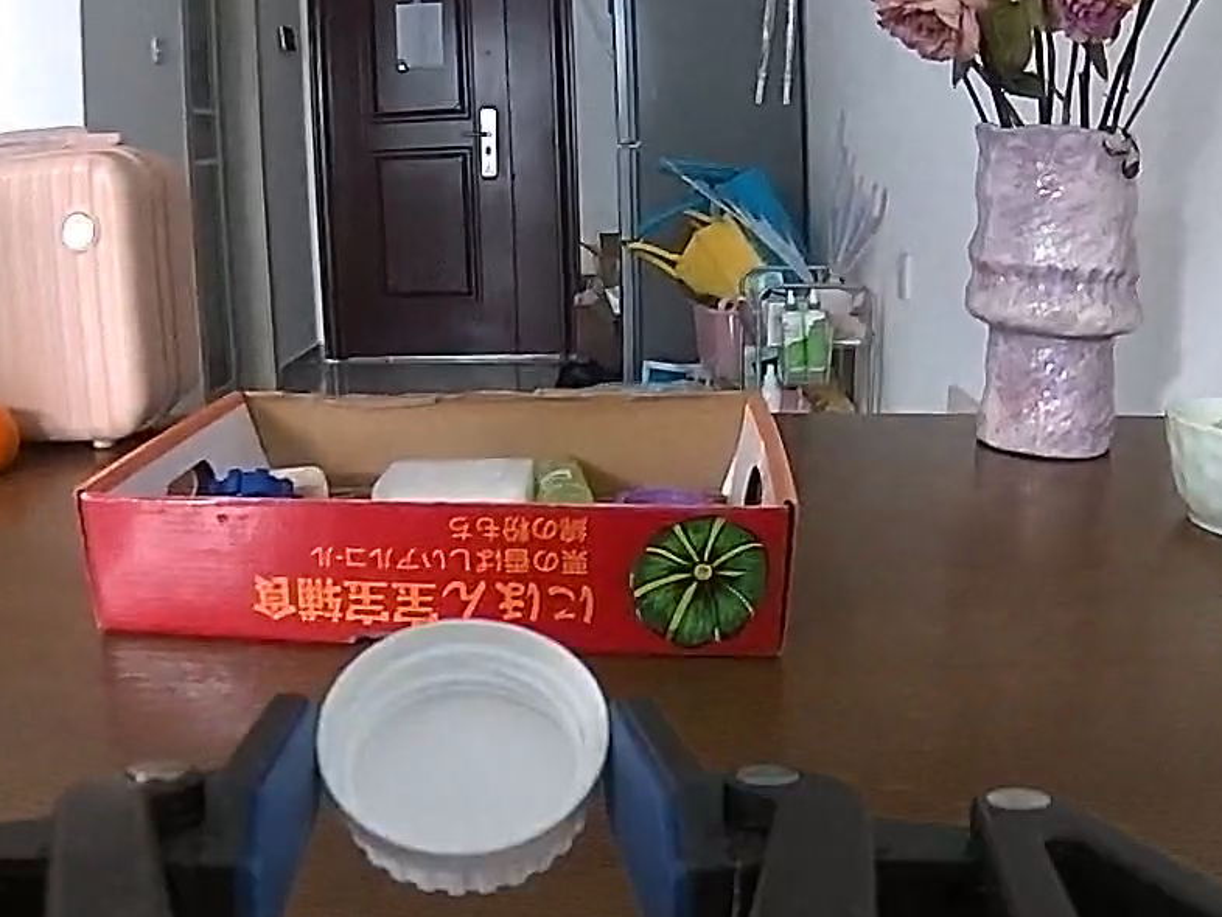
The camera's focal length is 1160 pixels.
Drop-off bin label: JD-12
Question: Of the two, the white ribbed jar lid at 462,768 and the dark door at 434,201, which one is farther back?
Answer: dark door

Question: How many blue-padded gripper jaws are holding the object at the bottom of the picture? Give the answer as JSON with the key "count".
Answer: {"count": 2}

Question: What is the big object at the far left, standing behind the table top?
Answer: A pink ribbed suitcase.

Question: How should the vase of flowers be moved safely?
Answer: Hold it upright and steady, around its body.

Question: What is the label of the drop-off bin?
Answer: The drop-off bin's label is JD-12.

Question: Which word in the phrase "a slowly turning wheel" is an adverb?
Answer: Slowly.

